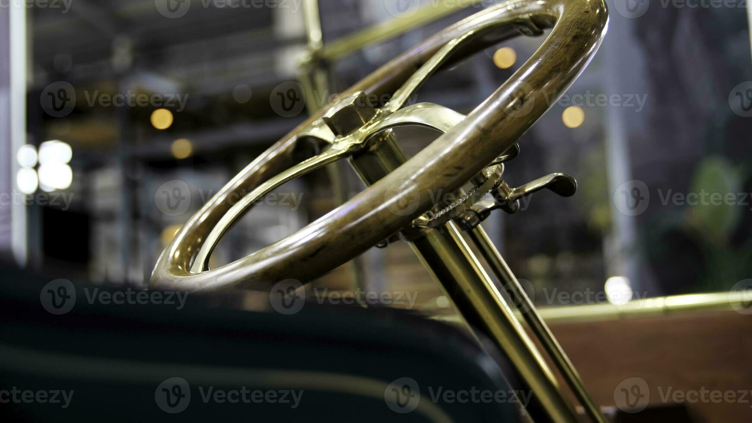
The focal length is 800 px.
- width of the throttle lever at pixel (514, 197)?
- Something like 2.4 cm.
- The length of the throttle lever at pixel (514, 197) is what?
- It measures roughly 10.0 cm.
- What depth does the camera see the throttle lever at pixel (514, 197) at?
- That's 63.5 cm.
